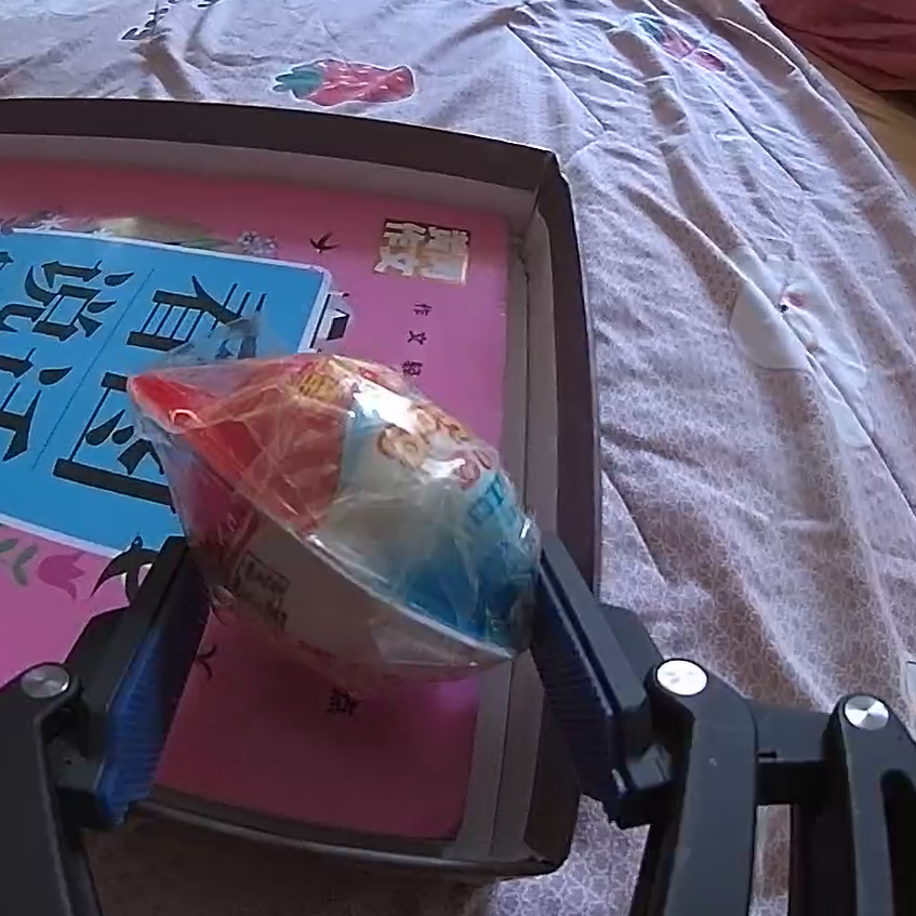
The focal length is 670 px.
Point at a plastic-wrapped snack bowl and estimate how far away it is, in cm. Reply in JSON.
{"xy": [345, 518], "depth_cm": 9.2}
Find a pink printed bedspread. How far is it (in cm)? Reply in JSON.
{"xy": [837, 489], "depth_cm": 15.9}
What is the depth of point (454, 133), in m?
0.23
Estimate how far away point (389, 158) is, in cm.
24.3
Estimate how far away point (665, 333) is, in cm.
21.3
